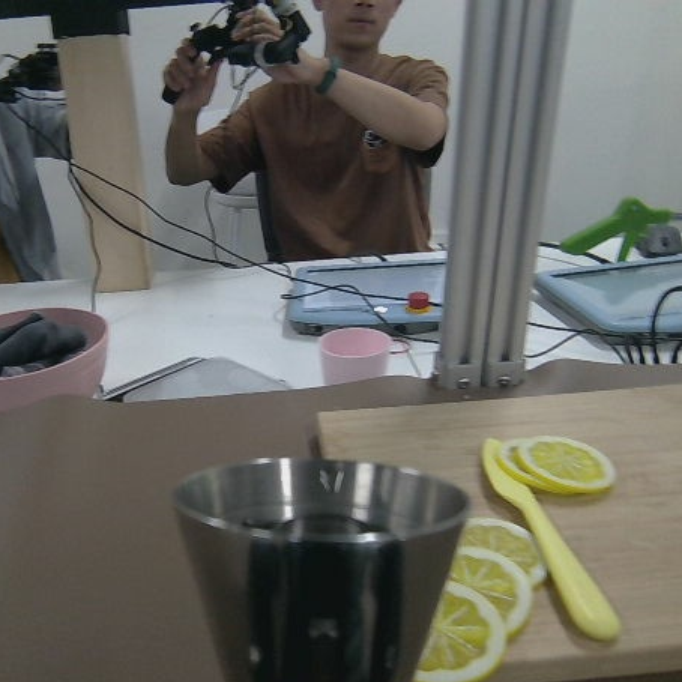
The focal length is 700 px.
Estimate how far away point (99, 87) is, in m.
1.05
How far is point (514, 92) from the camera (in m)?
0.47
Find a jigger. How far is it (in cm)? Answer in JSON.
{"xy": [320, 559], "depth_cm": 16.4}
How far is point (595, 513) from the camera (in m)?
0.40
